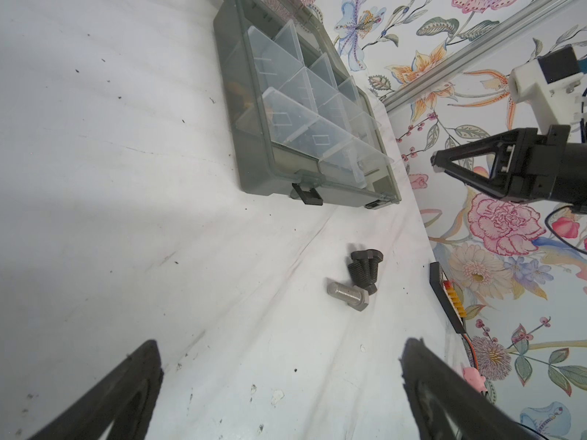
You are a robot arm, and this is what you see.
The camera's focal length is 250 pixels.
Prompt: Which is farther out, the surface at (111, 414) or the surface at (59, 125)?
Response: The surface at (59, 125) lies farther out.

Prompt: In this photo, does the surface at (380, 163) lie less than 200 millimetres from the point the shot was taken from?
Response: No.

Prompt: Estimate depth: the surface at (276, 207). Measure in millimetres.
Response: 252 millimetres.

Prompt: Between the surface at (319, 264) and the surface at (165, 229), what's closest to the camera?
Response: Going with the surface at (165, 229).

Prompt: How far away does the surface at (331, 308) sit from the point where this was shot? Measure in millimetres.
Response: The camera is 271 millimetres from the surface at (331, 308).

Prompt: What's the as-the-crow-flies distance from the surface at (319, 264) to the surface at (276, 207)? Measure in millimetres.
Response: approx 79 millimetres

